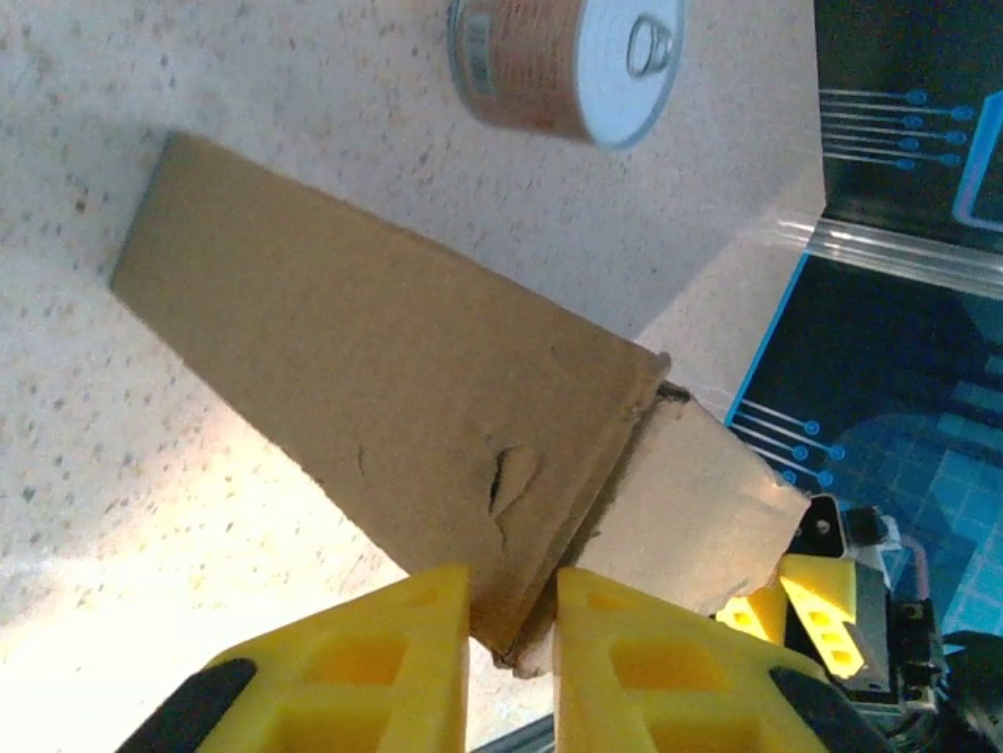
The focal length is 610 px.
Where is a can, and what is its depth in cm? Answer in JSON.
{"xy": [568, 63], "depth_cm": 20.6}
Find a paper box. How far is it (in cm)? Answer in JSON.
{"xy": [376, 392], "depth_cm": 11.1}
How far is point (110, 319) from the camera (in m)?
0.178
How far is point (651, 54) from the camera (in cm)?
24.0
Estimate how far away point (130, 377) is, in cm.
18.9
